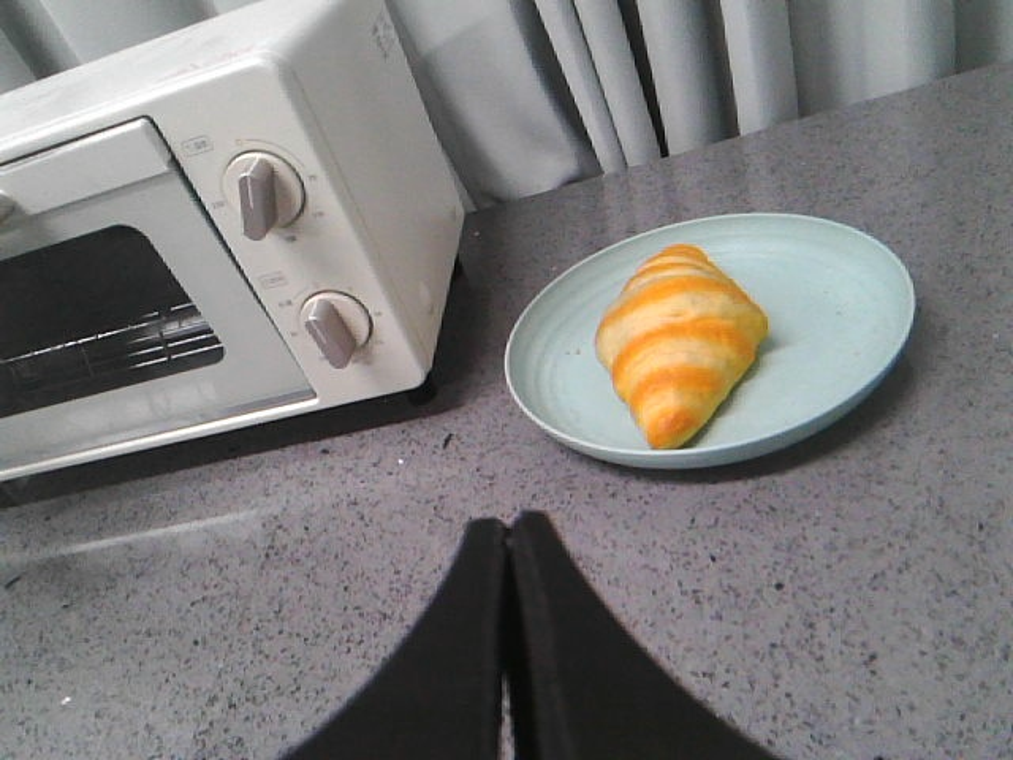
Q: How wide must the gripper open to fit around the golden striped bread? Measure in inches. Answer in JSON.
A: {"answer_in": 3.0}
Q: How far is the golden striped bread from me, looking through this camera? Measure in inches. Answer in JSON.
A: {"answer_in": 14.0}
